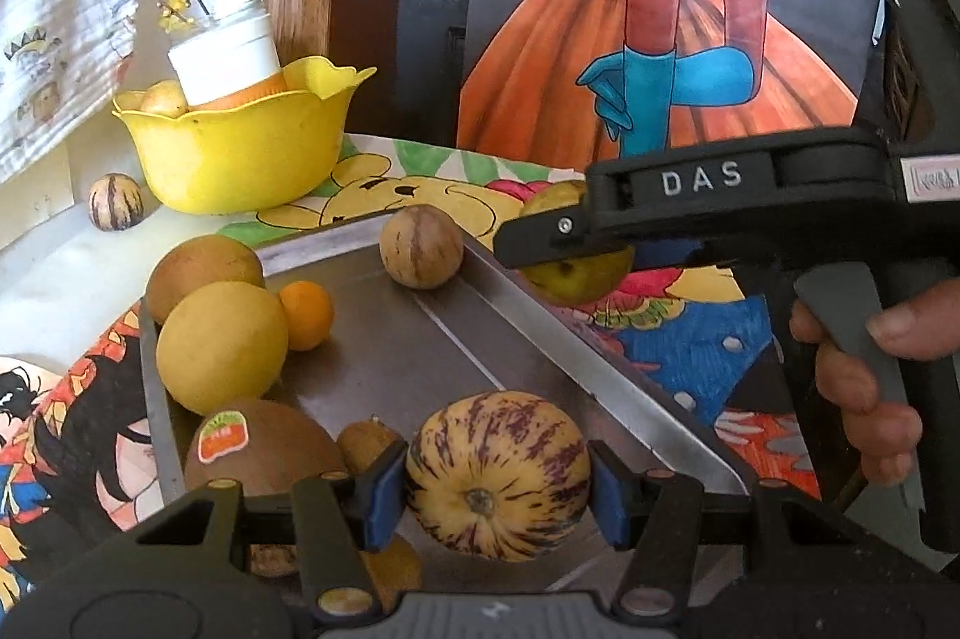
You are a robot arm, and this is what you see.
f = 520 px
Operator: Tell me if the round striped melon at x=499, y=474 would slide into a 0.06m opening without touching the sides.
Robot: yes
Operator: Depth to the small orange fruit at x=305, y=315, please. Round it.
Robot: approx. 0.23m
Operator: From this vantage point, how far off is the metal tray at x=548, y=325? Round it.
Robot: approx. 0.26m
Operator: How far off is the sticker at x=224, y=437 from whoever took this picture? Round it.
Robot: approx. 0.14m
